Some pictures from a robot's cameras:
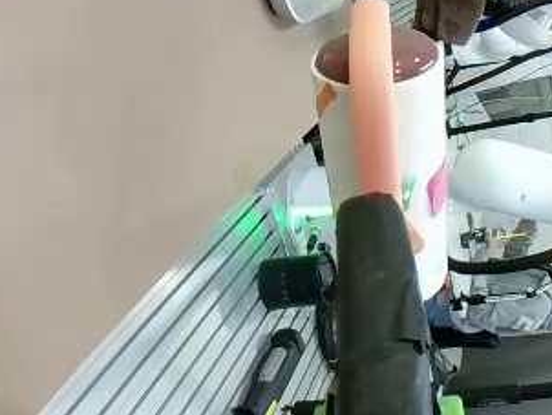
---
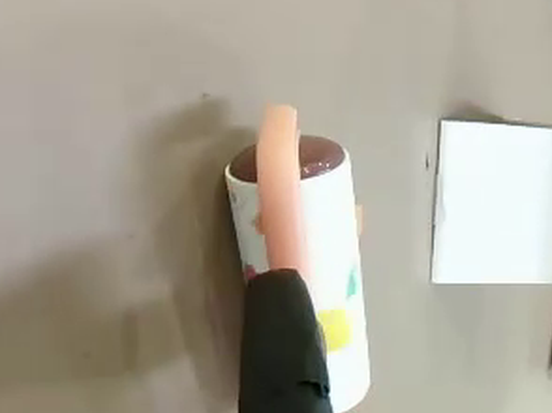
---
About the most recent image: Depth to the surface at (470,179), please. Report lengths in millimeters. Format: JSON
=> {"value_mm": 410}
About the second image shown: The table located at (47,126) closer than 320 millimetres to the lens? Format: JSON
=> {"value": true}
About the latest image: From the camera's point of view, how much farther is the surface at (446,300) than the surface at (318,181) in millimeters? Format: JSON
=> {"value_mm": 233}
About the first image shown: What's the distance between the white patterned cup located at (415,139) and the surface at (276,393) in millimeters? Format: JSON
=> {"value_mm": 776}
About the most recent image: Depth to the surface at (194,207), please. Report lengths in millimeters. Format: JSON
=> {"value_mm": 236}
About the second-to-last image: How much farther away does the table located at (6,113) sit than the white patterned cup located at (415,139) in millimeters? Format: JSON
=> {"value_mm": 186}
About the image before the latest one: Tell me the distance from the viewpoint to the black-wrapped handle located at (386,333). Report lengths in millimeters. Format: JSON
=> {"value_mm": 133}
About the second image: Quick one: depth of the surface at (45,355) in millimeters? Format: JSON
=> {"value_mm": 189}
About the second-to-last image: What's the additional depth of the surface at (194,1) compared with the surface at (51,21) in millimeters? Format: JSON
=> {"value_mm": 192}
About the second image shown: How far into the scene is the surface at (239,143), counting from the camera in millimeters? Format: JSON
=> {"value_mm": 253}
